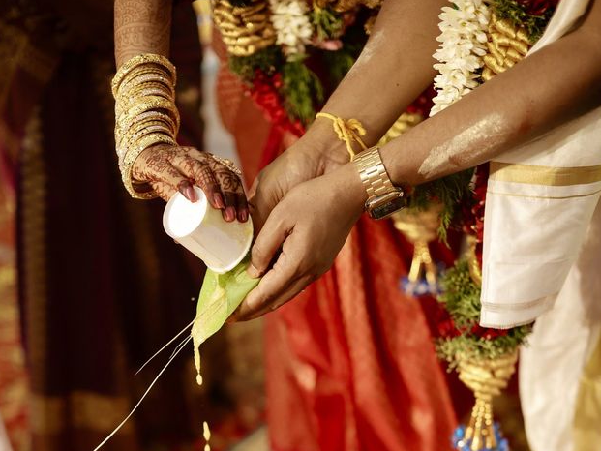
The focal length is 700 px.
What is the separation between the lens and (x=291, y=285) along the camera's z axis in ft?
2.51

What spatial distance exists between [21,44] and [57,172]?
0.27m

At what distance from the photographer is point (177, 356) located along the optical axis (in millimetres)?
1616

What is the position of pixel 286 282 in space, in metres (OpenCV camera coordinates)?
(-0.01, 0.06, 0.75)

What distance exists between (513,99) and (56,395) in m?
1.20

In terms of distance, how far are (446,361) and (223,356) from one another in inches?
29.6

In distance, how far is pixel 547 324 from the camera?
1.02 metres

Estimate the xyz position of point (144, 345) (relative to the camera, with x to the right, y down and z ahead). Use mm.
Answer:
(-358, 275, 1596)

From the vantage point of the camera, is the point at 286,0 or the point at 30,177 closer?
the point at 286,0

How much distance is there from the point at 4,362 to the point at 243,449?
0.79m

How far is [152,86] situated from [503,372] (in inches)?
24.2

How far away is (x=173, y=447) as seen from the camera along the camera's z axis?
1.62m

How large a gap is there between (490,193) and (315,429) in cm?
77

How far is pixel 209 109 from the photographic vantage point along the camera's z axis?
11.7 feet

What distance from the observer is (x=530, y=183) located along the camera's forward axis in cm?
77

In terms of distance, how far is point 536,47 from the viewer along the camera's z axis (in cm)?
71

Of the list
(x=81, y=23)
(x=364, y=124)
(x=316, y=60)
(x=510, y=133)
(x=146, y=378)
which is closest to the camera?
(x=510, y=133)

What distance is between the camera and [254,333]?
2.06 m

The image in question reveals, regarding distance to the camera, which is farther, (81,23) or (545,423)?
(81,23)

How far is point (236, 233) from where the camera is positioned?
0.75 m

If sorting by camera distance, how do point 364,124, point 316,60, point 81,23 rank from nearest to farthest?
point 364,124 → point 316,60 → point 81,23

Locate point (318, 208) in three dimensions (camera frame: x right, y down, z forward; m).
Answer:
(0.02, -0.02, 0.73)

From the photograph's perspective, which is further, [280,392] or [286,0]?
[280,392]
